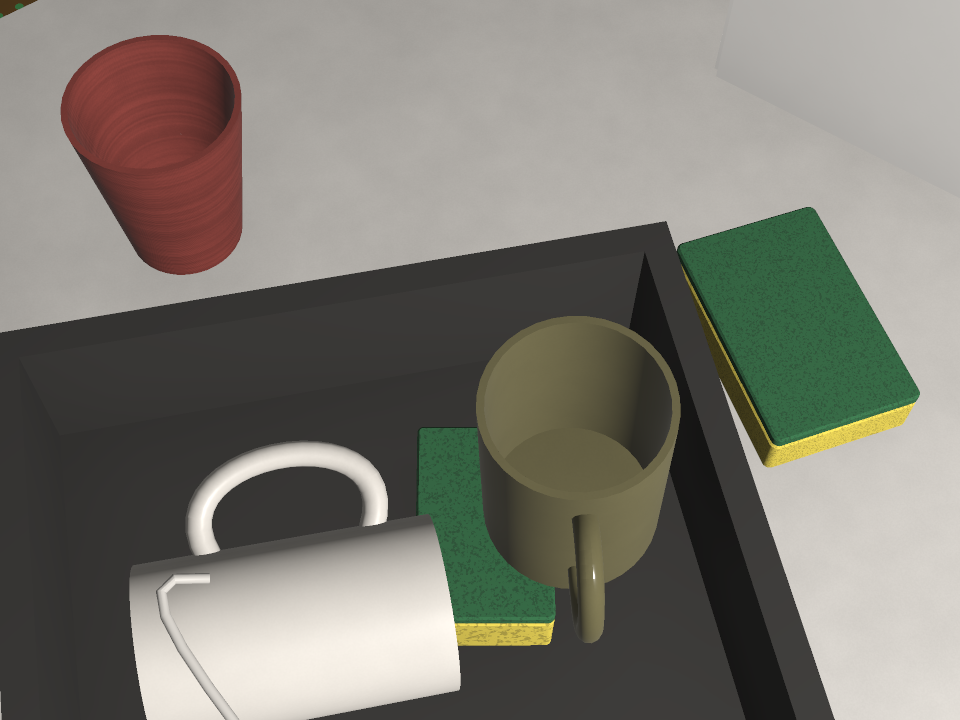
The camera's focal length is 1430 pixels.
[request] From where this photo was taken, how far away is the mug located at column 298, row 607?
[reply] Roughly 51.6 centimeters from the viewpoint.
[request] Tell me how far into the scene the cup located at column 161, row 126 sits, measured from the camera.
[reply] 70.3 centimeters.
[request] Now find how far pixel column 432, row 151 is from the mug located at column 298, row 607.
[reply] roughly 31.3 centimeters
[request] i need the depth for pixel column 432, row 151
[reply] I'd say 75.4 centimeters.
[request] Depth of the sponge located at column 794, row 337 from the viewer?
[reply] That's 66.6 centimeters.
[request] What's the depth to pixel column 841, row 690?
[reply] I'd estimate 61.2 centimeters.
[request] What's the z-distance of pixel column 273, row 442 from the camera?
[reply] I'd say 66.4 centimeters.
